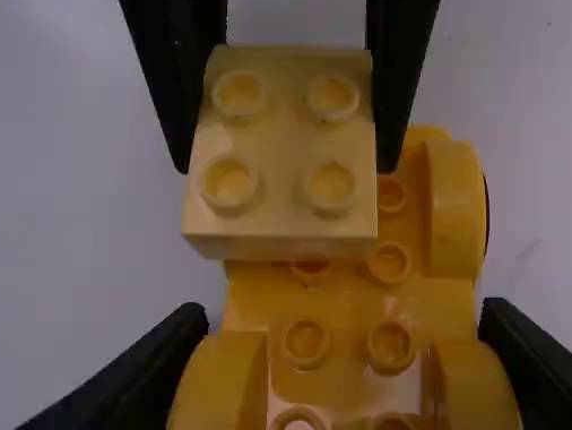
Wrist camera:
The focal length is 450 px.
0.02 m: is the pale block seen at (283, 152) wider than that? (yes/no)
Yes

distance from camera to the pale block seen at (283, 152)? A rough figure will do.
Approx. 0.08 m

